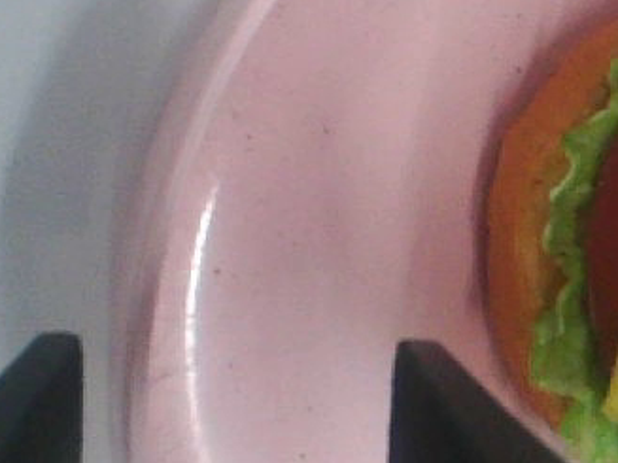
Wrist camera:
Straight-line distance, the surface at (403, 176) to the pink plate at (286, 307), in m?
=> 0.032 m.
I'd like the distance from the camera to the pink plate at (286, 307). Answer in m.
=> 0.160 m.
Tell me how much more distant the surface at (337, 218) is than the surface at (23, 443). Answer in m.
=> 0.074 m.
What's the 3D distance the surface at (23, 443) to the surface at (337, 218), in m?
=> 0.083 m.
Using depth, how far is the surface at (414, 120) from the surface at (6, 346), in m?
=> 0.079 m.
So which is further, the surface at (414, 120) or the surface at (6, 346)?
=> The surface at (414, 120).
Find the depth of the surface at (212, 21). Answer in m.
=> 0.141 m.
